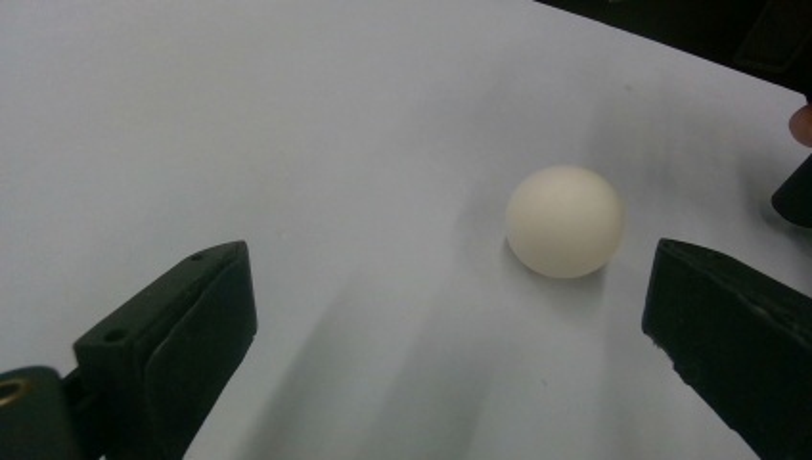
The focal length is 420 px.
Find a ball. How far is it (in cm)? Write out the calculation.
Position in the image: (563, 223)
Endpoints: (506, 222), (621, 222)
Span in the image = 621 − 506 = 115 px
Physical span ≈ 3.7 cm
Distance = focal length × physical span ÷ span in the image = 420 × 3.7 ÷ 115 = 13.5 cm
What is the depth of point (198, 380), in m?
0.07
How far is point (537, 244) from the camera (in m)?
0.14
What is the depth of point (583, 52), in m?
0.29
